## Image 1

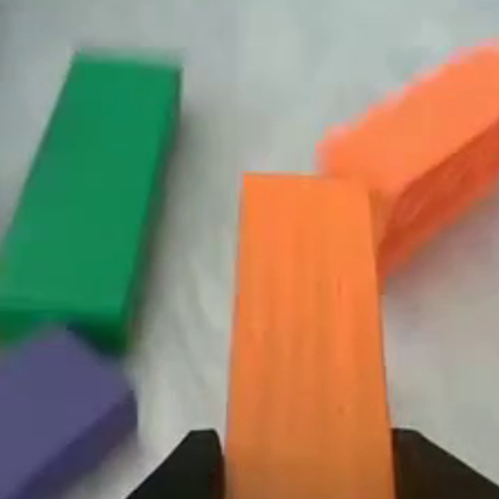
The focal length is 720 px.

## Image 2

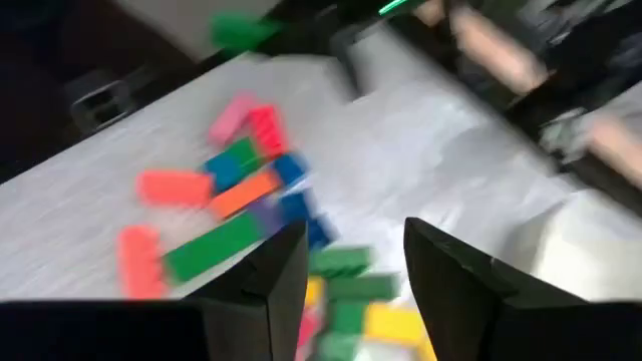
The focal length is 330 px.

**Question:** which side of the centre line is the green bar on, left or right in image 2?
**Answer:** Left.

